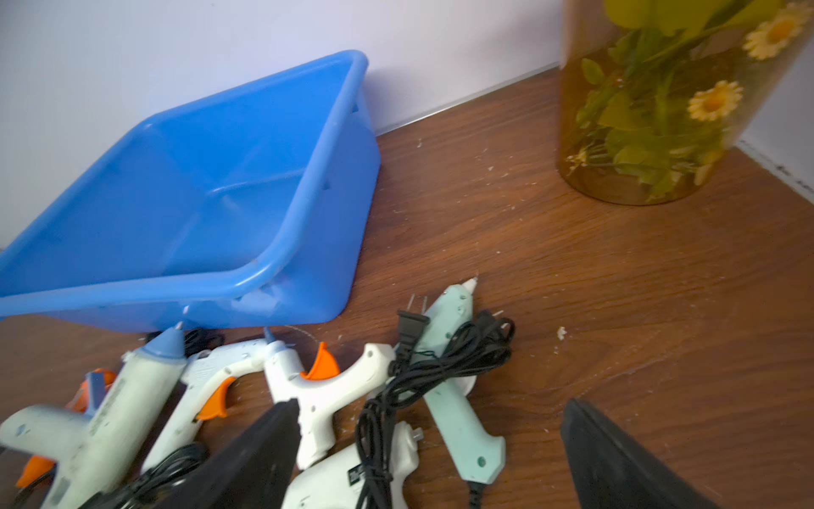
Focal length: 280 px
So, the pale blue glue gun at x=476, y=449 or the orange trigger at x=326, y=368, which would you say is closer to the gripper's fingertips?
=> pale blue glue gun
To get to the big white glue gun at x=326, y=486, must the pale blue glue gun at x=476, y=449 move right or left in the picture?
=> left
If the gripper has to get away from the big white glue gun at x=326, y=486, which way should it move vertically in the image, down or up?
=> up
